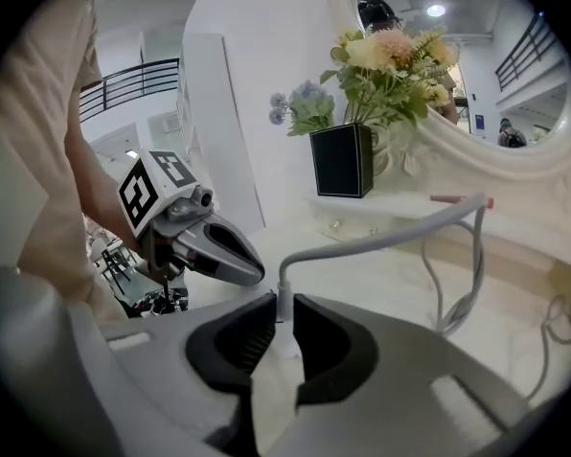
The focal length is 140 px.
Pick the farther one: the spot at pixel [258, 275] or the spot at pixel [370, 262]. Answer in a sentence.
The spot at pixel [370, 262] is further.
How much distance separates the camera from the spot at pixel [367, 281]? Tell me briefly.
About 19.0 centimetres.
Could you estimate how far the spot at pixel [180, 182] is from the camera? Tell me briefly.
Maybe 13.1 centimetres.
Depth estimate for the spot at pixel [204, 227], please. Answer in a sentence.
I'd say 16.1 centimetres.
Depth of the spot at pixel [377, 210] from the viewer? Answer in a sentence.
The depth is 19.0 centimetres.
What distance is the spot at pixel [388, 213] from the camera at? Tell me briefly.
Roughly 17.9 centimetres from the viewpoint.
